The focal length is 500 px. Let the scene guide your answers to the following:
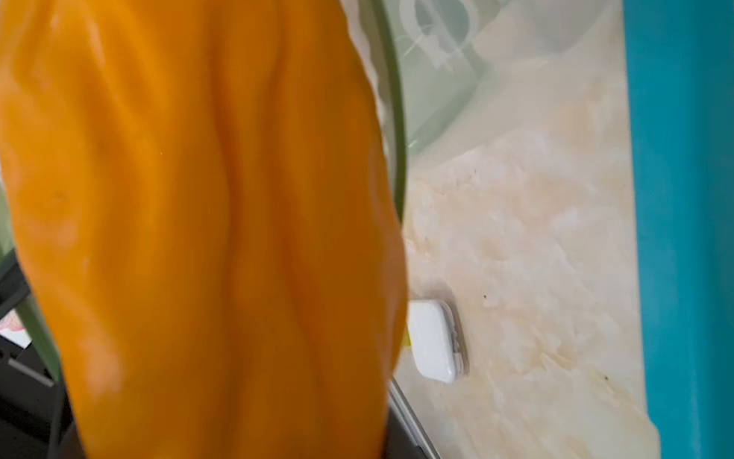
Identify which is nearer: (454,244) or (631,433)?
(631,433)

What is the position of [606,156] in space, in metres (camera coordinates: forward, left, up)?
(0.294, -0.121, 0.039)

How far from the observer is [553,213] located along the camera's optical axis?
1.102ft

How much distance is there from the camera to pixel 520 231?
364mm

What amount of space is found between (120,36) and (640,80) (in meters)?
0.14

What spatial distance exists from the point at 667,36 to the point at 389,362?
11.6cm

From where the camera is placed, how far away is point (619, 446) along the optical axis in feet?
1.08

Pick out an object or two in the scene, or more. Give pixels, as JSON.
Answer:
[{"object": "orange mango", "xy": [192, 157]}]

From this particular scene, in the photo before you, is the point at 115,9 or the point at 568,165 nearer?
the point at 115,9

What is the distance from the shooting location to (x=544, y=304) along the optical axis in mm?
358

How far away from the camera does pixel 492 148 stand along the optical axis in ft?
1.22

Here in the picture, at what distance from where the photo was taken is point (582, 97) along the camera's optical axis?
29.8 centimetres

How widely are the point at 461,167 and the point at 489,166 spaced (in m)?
0.03

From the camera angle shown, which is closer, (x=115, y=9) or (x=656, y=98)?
(x=115, y=9)

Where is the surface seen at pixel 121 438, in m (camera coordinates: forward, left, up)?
(0.066, 0.033, -0.026)

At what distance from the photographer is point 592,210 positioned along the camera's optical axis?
309 mm

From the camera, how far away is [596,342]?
32.8 centimetres

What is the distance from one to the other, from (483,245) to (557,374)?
0.09m
